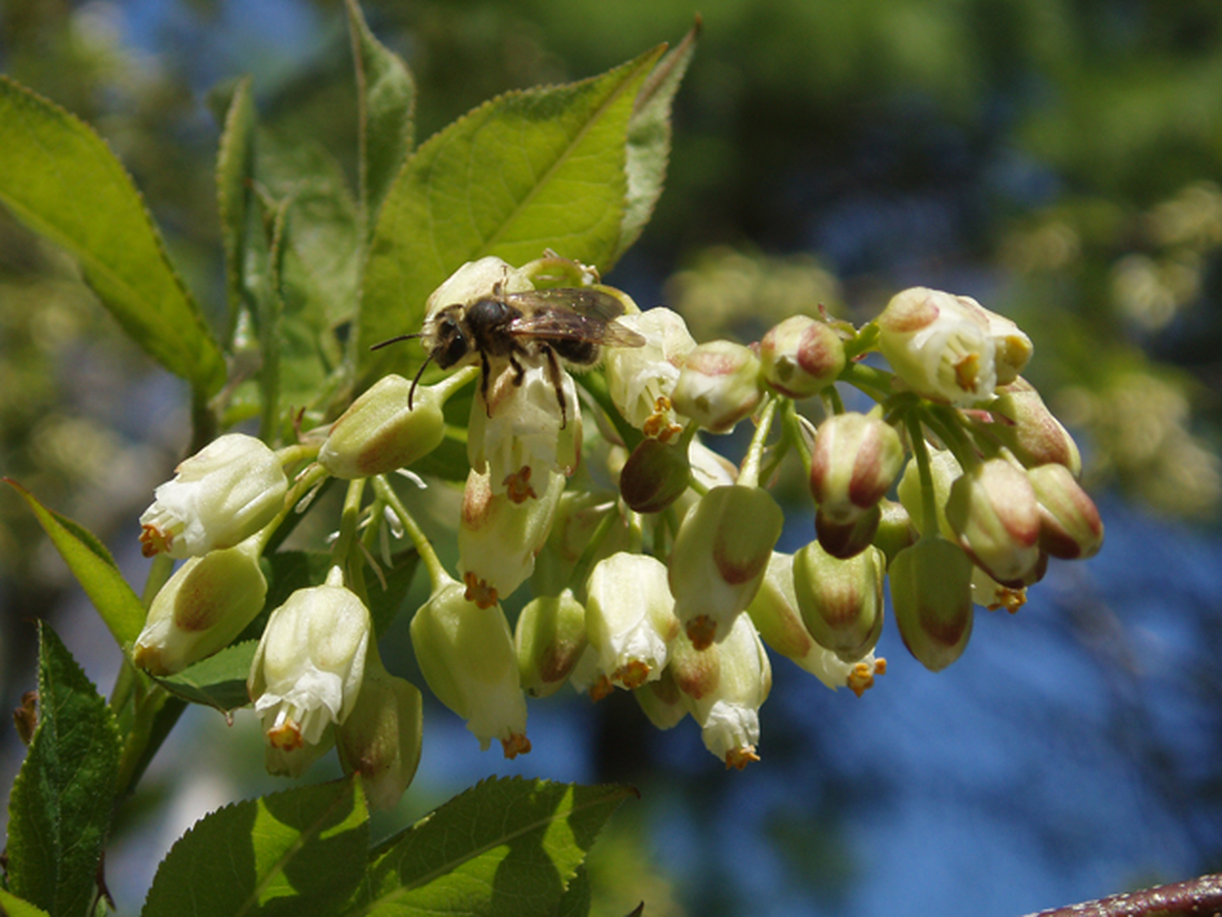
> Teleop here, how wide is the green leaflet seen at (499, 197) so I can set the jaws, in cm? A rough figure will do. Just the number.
1
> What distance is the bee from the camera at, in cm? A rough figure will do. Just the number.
7
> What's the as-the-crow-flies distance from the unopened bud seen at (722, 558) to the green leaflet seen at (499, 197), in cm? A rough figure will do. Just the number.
2
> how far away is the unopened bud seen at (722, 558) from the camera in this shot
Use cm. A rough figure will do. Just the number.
7
